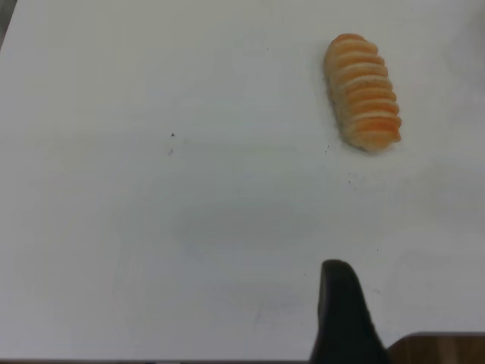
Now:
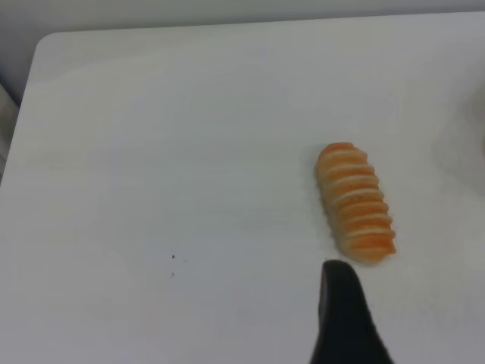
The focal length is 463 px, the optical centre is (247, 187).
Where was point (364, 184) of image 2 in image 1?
[373, 71]
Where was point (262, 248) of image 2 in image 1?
[265, 134]
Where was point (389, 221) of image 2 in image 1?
[396, 109]
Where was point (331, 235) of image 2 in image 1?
[335, 125]
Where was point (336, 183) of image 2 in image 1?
[344, 70]
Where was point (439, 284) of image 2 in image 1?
[442, 175]
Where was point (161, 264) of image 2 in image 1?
[161, 142]
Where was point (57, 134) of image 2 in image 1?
[59, 16]
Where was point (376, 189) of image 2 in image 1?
[385, 78]
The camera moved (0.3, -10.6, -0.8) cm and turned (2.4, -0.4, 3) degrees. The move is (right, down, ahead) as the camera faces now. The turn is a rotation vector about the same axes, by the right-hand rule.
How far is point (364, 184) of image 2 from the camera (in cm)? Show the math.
In image 1: (373, 71)
Lens distortion: small
Corrected for the turn = (373, 71) rotated by (-2.4, 0.4, -3) degrees = (370, 85)
Disparity in y = 85 − 184 = -99 px
Pixels from centre = 85 − 187 = -102 px
Depth = (focal length × move down − pixels from centre × move ahead) / disparity = (463 × (-10.6) − (-102) × (-0.8)) / (-99) = (-4907.8 − 81.6) / (-99) = -4989.4 / (-99) = 50.4 cm
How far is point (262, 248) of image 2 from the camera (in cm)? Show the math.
In image 1: (265, 134)
Lens distortion: small
Corrected for the turn = (265, 134) rotated by (-2.4, 0.4, -3) degrees = (266, 153)
Disparity in y = 153 − 248 = -95 px
Pixels from centre = 153 − 187 = -34 px
Depth = (focal length × move down − pixels from centre × move ahead) / disparity = (463 × (-10.6) − (-34) × (-0.8)) / (-95) = (-4907.8 − 27.2) / (-95) = -4935 / (-95) = 51.9 cm
